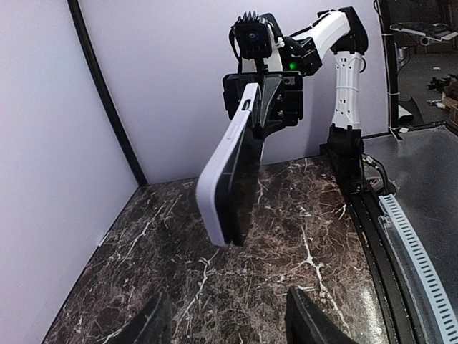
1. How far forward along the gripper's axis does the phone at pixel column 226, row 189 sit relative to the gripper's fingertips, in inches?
2.8
